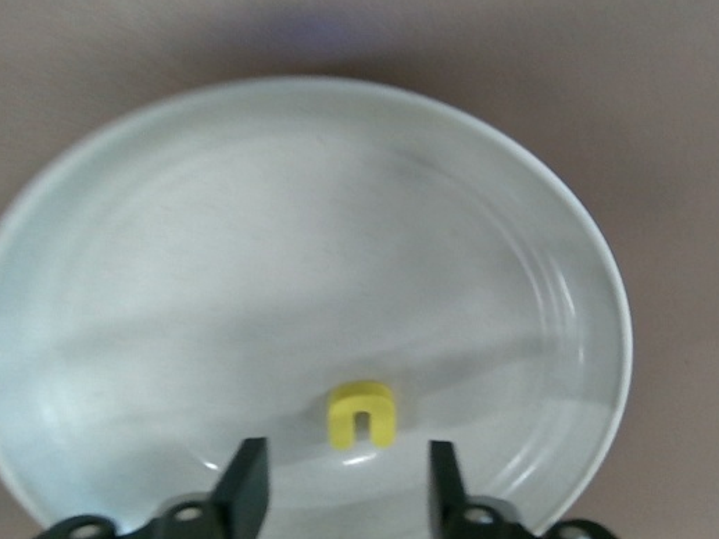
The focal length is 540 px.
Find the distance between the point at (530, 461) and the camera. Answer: 19 centimetres
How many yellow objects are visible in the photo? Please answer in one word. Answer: One
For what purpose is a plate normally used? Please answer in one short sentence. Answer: A plate is normally used for holding or serving food.
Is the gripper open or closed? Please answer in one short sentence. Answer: The gripper is open.
